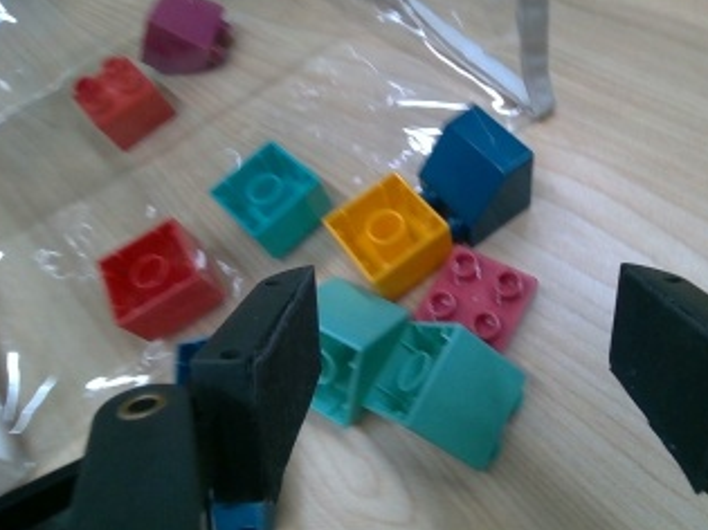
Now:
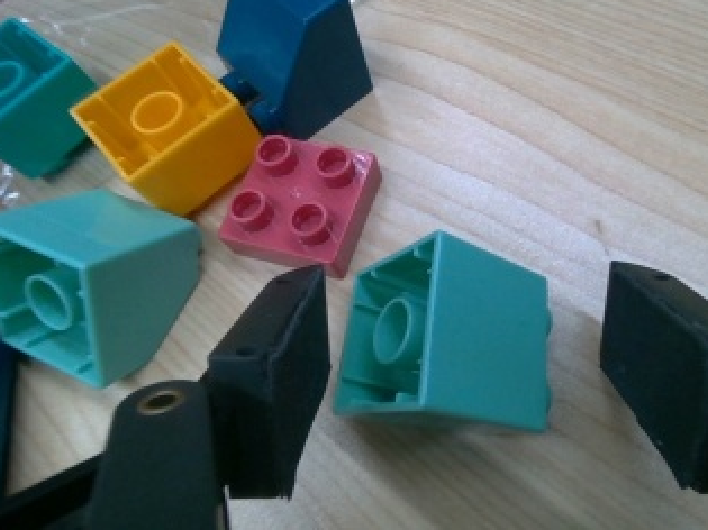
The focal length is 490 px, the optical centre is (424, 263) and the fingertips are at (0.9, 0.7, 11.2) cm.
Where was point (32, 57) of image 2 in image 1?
[285, 171]
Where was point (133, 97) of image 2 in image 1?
[367, 213]
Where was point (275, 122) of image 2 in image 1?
[461, 233]
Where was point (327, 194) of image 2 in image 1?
[499, 305]
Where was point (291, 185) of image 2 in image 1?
[473, 291]
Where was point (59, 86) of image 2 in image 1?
[310, 198]
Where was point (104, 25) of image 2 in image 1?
[315, 134]
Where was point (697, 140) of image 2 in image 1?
out of view
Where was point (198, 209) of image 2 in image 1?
[401, 295]
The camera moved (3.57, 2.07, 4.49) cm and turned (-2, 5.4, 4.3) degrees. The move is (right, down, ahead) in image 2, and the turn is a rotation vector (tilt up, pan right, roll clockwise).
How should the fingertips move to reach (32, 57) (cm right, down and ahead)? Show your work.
Match in image 1: (285, 171)
Lens distortion: small
With the camera's turn undone = (285, 171) rotated by (2, -5.4, -4.3) degrees = (225, 163)
Parallax in x = 225 - 32 = 193 px
Pixels from centre = 225 - 424 = -199 px
Depth = (focal length × move right - pixels from centre × move ahead) / parallax = (490 × 3.57 - (-199) × 4.49) / 193 = (1749.3 - (-893.51)) / 193 = 2642.81 / 193 = 13.7 cm
Right of the camera = (x - centre x) × depth / focal length = (32 - 424) × 13.7 / 490 = -11.0 cm
Down from the camera = (y - centre y) × depth / focal length = (57 - 263) × 13.7 / 490 = -5.8 cm
Offset = (right, down, depth) - fingertips = (-11.0, -5.8, 13.7) - (0.9, 0.7, 11.2) = (-11.9, -6.5, 2.5) cm
Would the fingertips close on that exact spot? no
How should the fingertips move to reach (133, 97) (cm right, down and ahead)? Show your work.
Match in image 1: (367, 213)
Lens distortion: small
With the camera's turn undone = (367, 213) rotated by (2, -5.4, -4.3) degrees = (315, 201)
Parallax in x = 315 - 133 = 182 px
Pixels from centre = 315 - 424 = -109 px
Depth = (focal length × move right - pixels from centre × move ahead) / parallax = (490 × 3.57 - (-109) × 4.49) / 182 = (1749.3 - (-489.41)) / 182 = 2238.71 / 182 = 12.3 cm
Right of the camera = (x - centre x) × depth / focal length = (133 - 424) × 12.3 / 490 = -7.3 cm
Down from the camera = (y - centre y) × depth / focal length = (97 - 263) × 12.3 / 490 = -4.2 cm
Offset = (right, down, depth) - fingertips = (-7.3, -4.2, 12.3) - (0.9, 0.7, 11.2) = (-8.2, -4.9, 1.1) cm
Would the fingertips close on that exact spot? no
